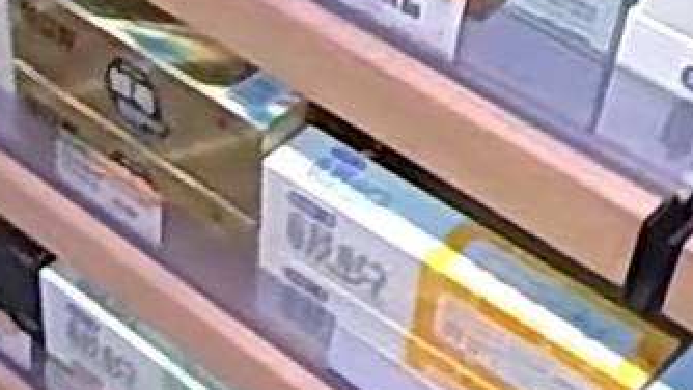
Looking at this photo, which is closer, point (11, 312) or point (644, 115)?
point (644, 115)

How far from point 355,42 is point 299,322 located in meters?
0.214

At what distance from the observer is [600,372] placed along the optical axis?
0.657 meters

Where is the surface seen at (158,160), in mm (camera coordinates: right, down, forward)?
(-95, -17, 787)

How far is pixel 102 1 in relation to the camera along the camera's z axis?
782mm

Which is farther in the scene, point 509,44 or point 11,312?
point 11,312

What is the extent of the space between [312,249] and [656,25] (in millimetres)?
257

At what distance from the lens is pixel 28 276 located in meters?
0.977

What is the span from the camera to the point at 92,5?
0.777 m

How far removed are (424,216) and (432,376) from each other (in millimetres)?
79

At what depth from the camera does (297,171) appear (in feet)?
2.378

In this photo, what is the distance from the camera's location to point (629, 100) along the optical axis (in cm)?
55.2

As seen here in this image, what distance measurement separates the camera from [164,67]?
2.462 feet

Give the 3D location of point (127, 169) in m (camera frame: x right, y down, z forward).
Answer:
(-0.114, -0.014, 0.806)

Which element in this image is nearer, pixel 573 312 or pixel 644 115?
pixel 644 115

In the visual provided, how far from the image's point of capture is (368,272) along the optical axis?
722mm

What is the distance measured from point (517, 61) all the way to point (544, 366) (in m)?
0.159

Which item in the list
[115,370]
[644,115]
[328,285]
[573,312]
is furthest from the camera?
[115,370]

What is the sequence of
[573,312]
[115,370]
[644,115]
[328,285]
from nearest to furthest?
[644,115] < [573,312] < [328,285] < [115,370]

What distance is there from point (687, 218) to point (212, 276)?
0.321 metres

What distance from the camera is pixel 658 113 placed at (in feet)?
1.795

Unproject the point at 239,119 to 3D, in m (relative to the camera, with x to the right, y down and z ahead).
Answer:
(-0.050, -0.035, 0.728)

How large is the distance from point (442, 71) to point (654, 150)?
0.289ft
